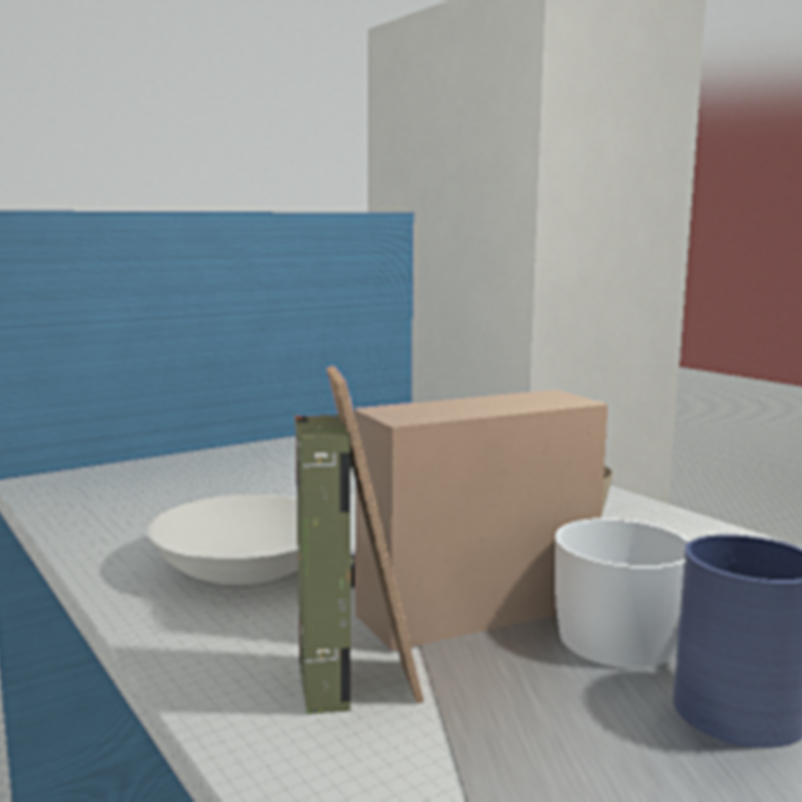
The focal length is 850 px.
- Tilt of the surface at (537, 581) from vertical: 0°
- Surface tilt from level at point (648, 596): 88°
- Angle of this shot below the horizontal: 12°
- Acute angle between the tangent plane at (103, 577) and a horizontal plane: 0°
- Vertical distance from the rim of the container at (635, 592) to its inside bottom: 82 mm
